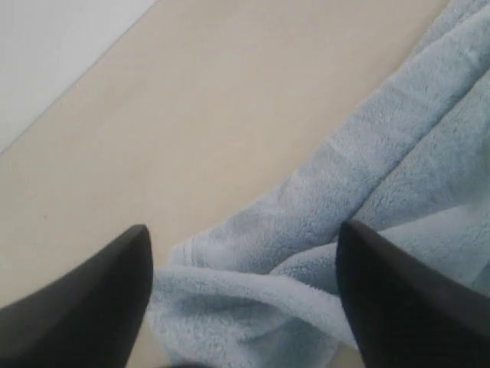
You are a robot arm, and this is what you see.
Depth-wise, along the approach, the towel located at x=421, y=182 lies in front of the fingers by 11.4 centimeters.
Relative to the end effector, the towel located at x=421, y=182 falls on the right.
